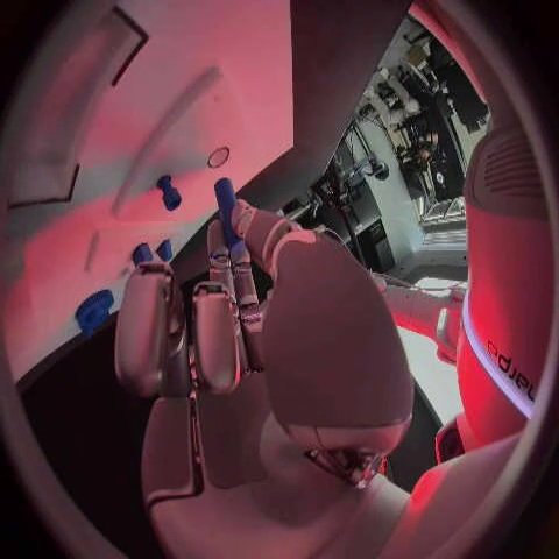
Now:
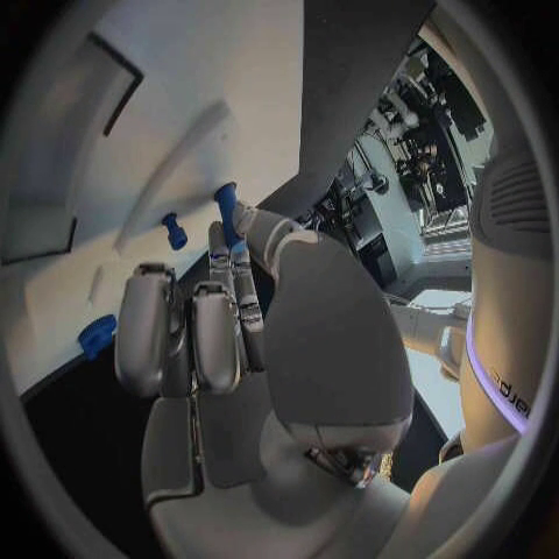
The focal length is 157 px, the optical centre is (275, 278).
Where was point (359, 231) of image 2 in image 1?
[357, 215]
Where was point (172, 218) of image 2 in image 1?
[167, 180]
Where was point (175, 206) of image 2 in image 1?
[170, 168]
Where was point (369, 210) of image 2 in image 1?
[368, 195]
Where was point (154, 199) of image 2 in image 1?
[150, 158]
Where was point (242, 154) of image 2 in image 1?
[236, 119]
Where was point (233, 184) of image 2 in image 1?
[227, 150]
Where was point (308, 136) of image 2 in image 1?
[301, 108]
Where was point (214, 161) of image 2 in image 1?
[208, 124]
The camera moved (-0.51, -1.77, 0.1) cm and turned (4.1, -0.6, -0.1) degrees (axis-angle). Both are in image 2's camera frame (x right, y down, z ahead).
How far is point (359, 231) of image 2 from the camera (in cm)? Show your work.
Match in image 1: (357, 215)
Lens distortion: too large to triangulate
Depth ≈ 121.0 cm
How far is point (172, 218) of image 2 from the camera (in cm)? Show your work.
Match in image 1: (167, 180)
Lens distortion: too large to triangulate
Depth ≈ 9.7 cm
